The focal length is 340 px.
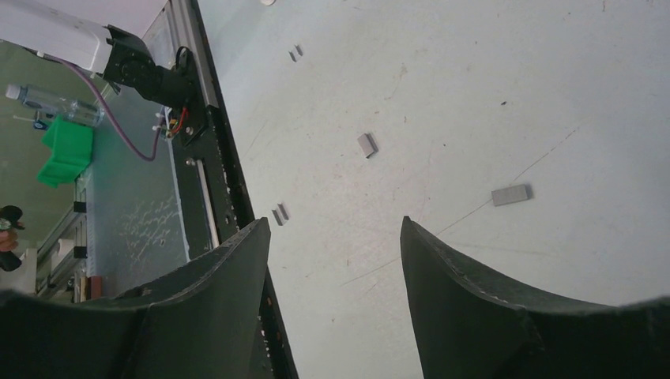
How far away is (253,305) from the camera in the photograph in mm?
120

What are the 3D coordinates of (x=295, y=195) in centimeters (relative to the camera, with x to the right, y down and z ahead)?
(-5.4, 0.7, 43.2)

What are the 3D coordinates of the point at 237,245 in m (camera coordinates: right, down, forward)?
(-0.032, 0.018, 0.109)

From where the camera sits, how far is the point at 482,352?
0.220 feet

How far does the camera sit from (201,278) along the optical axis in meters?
0.084

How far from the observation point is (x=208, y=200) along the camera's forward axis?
1.756 ft

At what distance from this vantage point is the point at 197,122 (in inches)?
23.04

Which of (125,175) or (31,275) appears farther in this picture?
(31,275)

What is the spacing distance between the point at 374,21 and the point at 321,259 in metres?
0.287

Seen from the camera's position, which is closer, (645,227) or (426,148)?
(645,227)

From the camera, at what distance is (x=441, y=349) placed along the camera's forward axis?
93 millimetres

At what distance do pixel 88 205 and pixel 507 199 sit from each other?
3.070 feet

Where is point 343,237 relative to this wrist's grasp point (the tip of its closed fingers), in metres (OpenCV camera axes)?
(0.008, 0.036, 0.228)

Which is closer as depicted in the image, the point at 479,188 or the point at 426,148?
the point at 479,188

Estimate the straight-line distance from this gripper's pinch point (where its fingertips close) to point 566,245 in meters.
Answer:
0.207

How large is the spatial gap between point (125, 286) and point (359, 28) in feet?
2.041

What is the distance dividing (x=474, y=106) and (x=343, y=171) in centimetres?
15.4

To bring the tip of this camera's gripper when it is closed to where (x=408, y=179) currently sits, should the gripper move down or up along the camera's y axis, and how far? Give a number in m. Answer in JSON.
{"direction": "up", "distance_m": 0.027}

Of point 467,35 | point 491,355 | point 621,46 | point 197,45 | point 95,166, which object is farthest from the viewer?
point 95,166

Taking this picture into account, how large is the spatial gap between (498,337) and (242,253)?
0.075m

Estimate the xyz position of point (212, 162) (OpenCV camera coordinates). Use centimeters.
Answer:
(-20.1, -4.4, 54.6)

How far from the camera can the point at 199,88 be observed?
0.603m

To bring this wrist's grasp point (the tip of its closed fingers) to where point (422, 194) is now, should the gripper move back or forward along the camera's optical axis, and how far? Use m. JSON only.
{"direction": "forward", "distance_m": 0.182}

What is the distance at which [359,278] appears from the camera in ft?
1.169

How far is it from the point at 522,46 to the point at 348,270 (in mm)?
271

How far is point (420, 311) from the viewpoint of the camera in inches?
4.48

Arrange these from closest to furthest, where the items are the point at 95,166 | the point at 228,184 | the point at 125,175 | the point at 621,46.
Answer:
the point at 621,46
the point at 228,184
the point at 125,175
the point at 95,166
